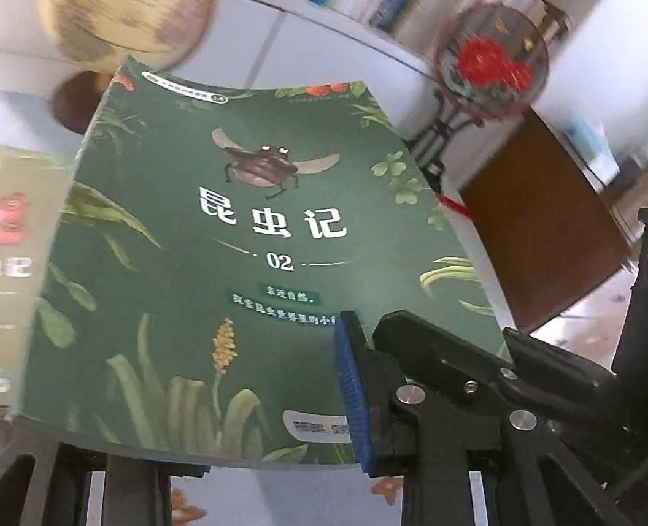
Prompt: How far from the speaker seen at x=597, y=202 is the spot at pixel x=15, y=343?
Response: No speaker in view, so I can't say.

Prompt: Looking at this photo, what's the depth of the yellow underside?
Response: The camera can't see the yellow underside from here.

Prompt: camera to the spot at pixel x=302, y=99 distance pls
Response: 223 mm

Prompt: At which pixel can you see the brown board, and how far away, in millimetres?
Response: x=542, y=215, 599 mm

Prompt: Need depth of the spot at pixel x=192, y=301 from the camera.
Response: 105 mm

